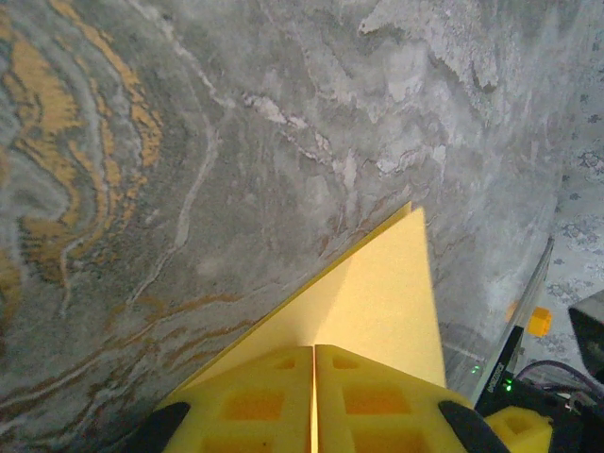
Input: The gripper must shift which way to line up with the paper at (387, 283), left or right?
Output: Right.
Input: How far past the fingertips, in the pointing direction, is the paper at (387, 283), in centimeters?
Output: 4.0 centimeters.
